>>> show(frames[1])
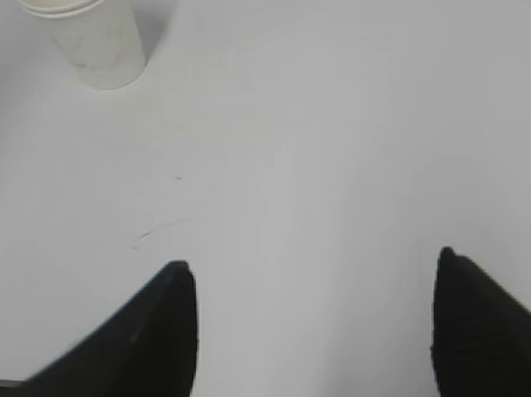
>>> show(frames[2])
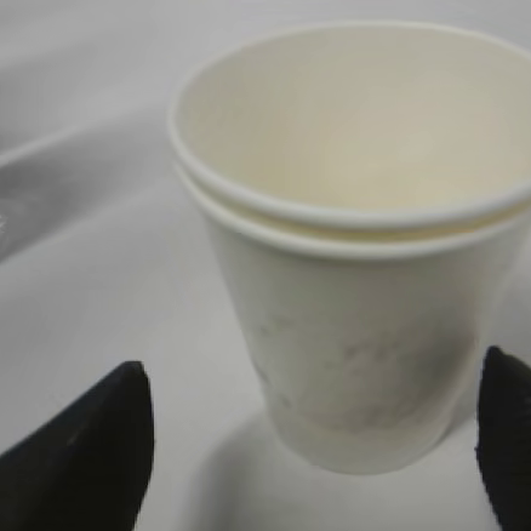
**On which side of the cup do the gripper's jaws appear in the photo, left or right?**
left

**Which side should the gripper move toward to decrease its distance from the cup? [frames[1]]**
left

